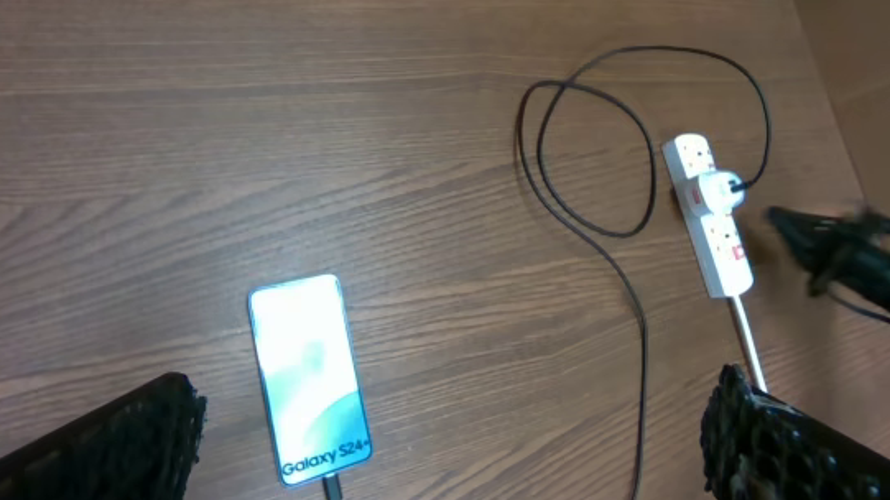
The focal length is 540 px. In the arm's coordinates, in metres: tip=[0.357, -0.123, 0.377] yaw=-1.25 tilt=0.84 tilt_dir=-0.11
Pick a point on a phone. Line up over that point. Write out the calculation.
Phone: pixel (303, 346)
Going straight down, the gripper lands at: (254, 378)
Offset right in the image ~ 0.035 m
Offset up in the image ~ 0.026 m
Image right, in the arm's axes = (cos(yaw), sin(yaw)) = (cos(-1.25), sin(-1.25)) = (0.315, -0.949)
Image up, in the arm's axes = (-sin(yaw), cos(yaw)) = (0.949, 0.315)
Move = offset right * image right + offset up * image up = 0.035 * (0.315, -0.949) + 0.026 * (0.949, 0.315) = (0.036, -0.025) m
Target = tip + move = (0.357, -0.123) + (0.036, -0.025) = (0.393, -0.148) m
Length of the move = sqrt(0.036**2 + (-0.025)**2) = 0.044 m
Lined up already (within 0.02 m)? 0.044 >= 0.02, so no
